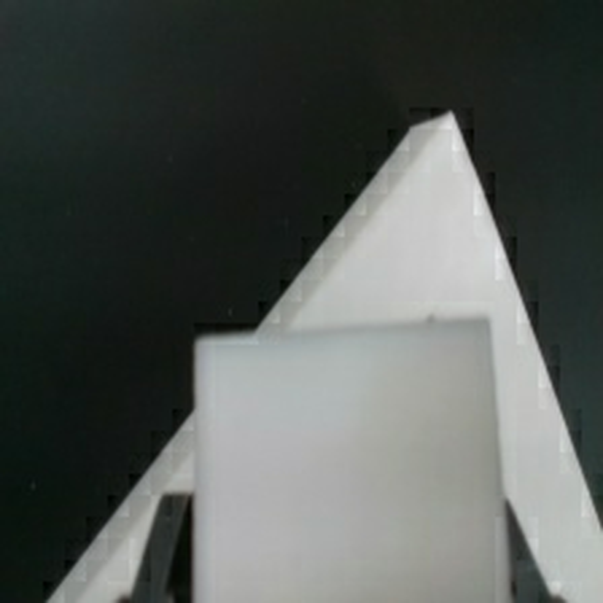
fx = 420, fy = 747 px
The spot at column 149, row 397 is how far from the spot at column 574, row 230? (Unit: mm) 140 mm
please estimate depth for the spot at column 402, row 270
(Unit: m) 0.106 m
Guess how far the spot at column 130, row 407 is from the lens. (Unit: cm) 13.0 cm
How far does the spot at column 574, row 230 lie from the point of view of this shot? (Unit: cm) 14.1 cm
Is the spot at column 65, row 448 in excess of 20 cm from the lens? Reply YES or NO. NO
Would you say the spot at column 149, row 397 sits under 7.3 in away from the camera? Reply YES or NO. YES
